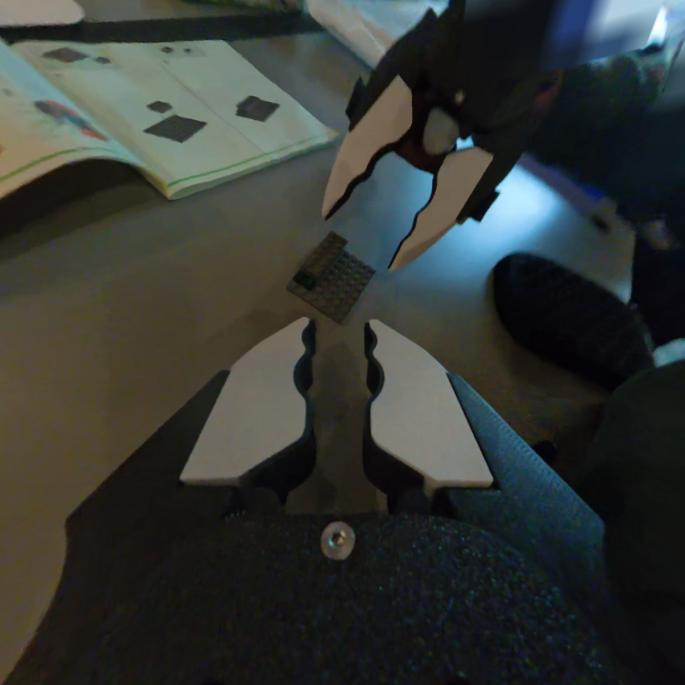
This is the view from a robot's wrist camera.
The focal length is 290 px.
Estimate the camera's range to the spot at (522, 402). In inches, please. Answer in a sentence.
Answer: From the lens, the spot at (522, 402) is about 9.2 inches away.
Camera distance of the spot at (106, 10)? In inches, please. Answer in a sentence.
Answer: Seen from the camera, the spot at (106, 10) lies at a depth of 11.3 inches.
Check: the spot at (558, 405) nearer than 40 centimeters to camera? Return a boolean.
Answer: true
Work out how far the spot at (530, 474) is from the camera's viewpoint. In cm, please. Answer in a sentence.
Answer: The spot at (530, 474) is at a depth of 6.4 centimeters.
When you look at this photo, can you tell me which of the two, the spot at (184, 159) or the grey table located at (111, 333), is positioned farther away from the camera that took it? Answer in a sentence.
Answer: Depth comparison of the spot at (184, 159) and the grey table located at (111, 333): the farther is the spot at (184, 159).
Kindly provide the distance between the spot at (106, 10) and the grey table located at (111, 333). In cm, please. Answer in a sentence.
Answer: Taking depth into account, the spot at (106, 10) and the grey table located at (111, 333) are 36.5 centimeters apart.
